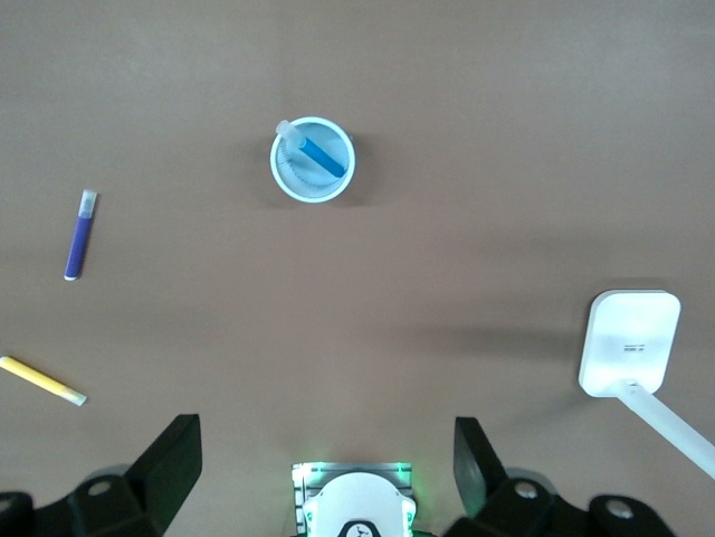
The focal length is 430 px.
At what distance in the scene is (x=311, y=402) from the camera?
668mm

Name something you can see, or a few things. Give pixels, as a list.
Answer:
- blue marker [320, 150]

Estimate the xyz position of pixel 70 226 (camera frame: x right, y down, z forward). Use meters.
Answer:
(-0.394, -0.060, 0.584)

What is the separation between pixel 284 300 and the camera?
0.62 metres

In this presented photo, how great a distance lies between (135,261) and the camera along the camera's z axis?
0.60 meters

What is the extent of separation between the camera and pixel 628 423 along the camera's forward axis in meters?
0.68

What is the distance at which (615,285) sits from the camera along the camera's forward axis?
1.991 feet

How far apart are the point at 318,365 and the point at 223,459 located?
9.39 inches

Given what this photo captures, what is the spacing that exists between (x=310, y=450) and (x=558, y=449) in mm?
401

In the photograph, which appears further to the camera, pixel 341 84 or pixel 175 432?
pixel 341 84

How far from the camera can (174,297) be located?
2.018 ft

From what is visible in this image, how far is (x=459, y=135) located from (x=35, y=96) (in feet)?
1.75

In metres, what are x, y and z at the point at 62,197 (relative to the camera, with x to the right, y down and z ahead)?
(-0.398, -0.097, 0.572)

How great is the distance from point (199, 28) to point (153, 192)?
21.1cm

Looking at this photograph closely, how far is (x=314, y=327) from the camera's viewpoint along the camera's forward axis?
629mm

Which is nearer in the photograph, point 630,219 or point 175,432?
point 175,432

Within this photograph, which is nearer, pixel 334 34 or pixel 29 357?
pixel 334 34

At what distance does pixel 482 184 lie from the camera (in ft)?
1.85
